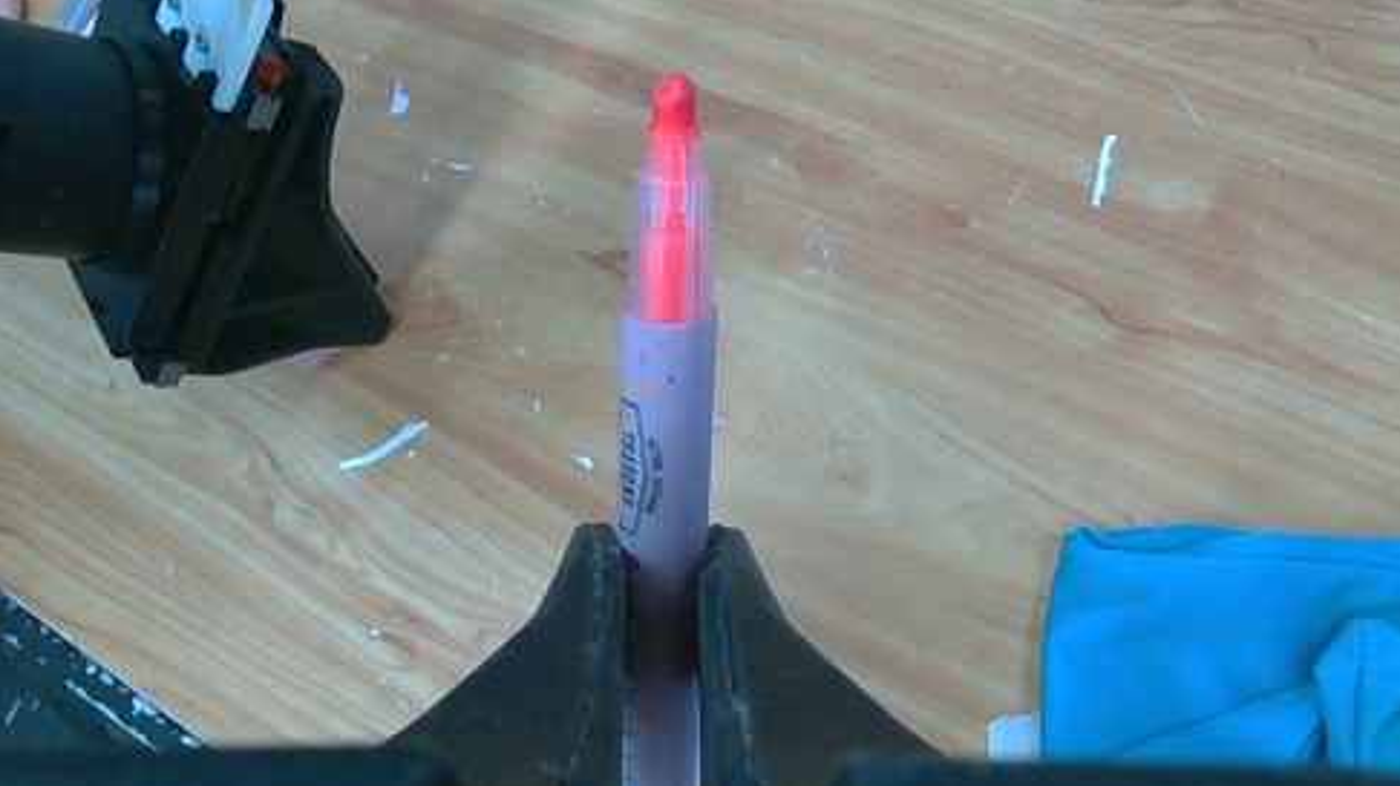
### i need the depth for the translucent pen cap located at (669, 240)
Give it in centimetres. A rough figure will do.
~12 cm

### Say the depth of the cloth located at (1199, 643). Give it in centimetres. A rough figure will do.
~27 cm

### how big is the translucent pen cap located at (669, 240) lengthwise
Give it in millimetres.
~26 mm

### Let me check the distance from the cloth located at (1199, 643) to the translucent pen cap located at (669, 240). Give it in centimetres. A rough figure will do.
~21 cm

